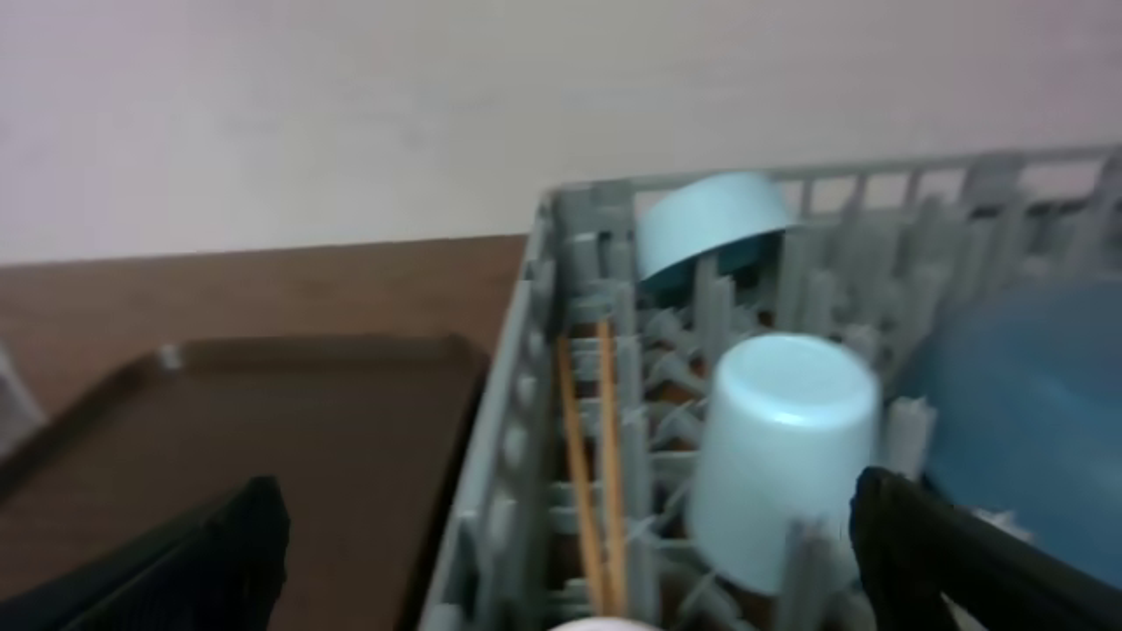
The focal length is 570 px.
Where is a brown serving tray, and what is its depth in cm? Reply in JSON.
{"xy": [328, 412], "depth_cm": 39.1}
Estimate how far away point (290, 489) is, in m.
0.33
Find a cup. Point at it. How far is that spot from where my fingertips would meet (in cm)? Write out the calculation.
Where the fingertips would meet: at (554, 521), depth ≈ 9.5 cm
Cup: at (789, 440), depth ≈ 19.4 cm
Forward = object depth − fingertip depth = 19.4 − 9.5 = 9.9 cm
Right of the fingertips ≈ 8.0 cm
Down from the fingertips ≈ 0.9 cm
Total distance = √(forward² + right² + down²) = √(9.9² + 8.0² + 0.9²) = 12.8 cm
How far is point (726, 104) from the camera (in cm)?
54.2
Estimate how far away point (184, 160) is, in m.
0.63
